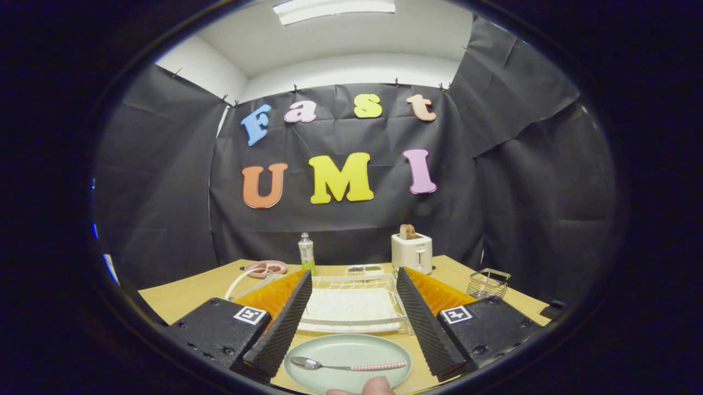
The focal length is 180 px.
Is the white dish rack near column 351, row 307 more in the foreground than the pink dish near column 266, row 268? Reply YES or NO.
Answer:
YES
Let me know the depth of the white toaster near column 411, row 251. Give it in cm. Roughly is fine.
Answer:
58
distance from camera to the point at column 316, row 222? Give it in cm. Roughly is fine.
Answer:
93
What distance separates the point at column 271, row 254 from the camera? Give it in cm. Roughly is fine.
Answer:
88
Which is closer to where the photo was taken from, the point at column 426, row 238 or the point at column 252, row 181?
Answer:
point at column 426, row 238
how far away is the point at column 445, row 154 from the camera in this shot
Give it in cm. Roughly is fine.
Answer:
101
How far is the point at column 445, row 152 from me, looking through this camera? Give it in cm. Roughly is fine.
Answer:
101
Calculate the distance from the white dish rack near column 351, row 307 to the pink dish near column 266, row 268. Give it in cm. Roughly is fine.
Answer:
49
